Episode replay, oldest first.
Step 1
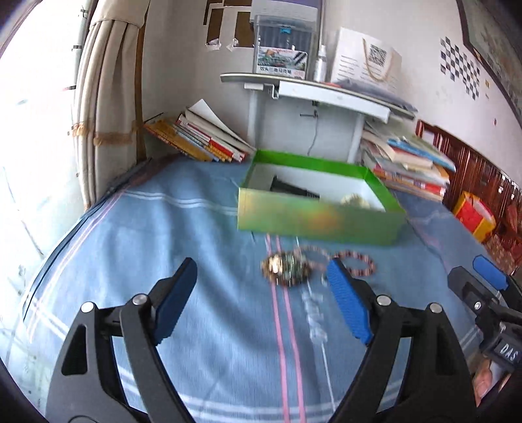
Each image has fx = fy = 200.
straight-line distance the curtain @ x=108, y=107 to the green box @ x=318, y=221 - 43.9 centimeters.
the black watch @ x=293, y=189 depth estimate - 40.9 centimeters.
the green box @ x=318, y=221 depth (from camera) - 29.0 centimeters.
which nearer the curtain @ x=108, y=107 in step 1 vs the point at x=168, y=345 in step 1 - The point at x=168, y=345 in step 1.
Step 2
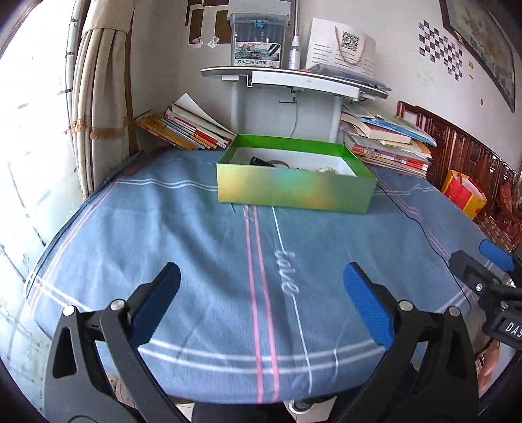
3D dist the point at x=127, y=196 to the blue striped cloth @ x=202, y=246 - 23.2 centimeters.
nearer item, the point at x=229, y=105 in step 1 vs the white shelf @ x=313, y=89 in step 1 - The white shelf @ x=313, y=89 in step 1.
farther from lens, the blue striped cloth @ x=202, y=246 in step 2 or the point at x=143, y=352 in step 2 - The blue striped cloth @ x=202, y=246 in step 2.
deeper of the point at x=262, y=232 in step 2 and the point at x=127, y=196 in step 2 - The point at x=127, y=196 in step 2.
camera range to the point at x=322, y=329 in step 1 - 18.3 centimeters.
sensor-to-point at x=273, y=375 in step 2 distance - 13.0 centimeters.
